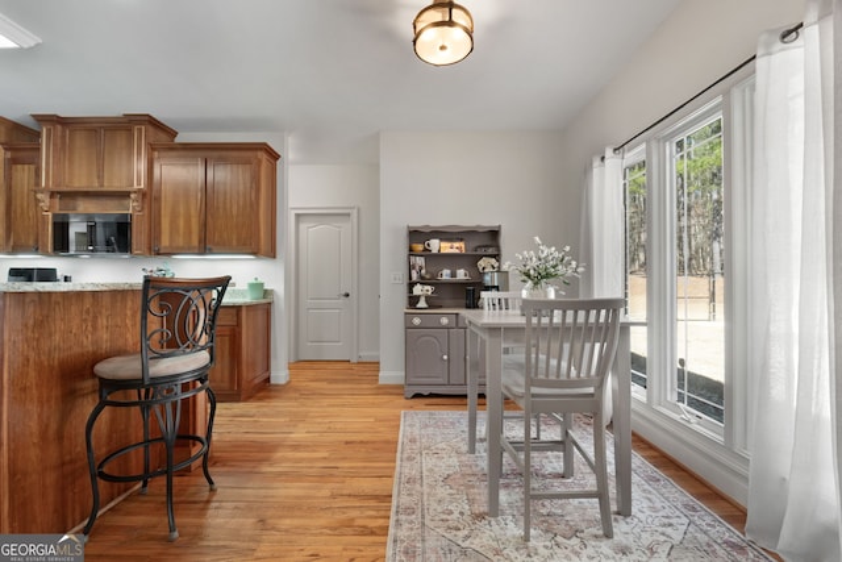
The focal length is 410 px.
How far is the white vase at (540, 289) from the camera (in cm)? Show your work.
Edges: (520, 290), (555, 291)
Physical size ≈ 21.9 cm
Apparent size = √((555 − 520)² + (291 − 290)²) = 35 px
Depth = focal length × physical size ÷ apparent size = 410 × 21.9 ÷ 35 = 256.5 cm
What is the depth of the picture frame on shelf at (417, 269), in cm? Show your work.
Edges: (417, 255), (417, 281)
Physical size ≈ 27.7 cm
Apparent size = 281 − 255 = 26 px
Depth = focal length × physical size ÷ apparent size = 410 × 27.7 ÷ 26 = 436.8 cm
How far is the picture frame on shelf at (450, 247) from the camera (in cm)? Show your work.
Edges: (439, 246), (465, 246)
Physical size ≈ 27.8 cm
Apparent size = 465 − 439 = 26 px
Depth = focal length × physical size ÷ apparent size = 410 × 27.8 ÷ 26 = 438.4 cm
